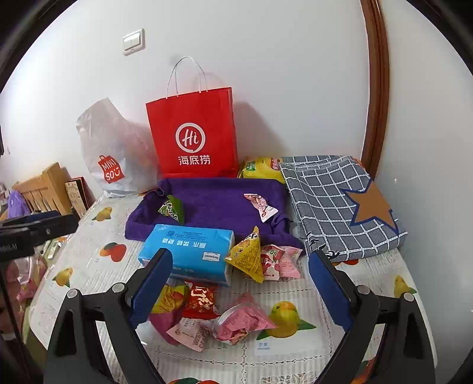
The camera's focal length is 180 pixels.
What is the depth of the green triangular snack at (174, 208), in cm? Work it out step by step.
Actual span ≈ 4.7 cm
Endpoints: (170, 217), (180, 199)
Apparent span = √((180 − 170)² + (217 − 199)²) = 21 px
Depth = focal length × actual span ÷ apparent span = 180 × 4.7 ÷ 21 = 40.3 cm
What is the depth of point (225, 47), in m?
0.391
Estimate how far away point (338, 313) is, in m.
0.065
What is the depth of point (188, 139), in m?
0.448
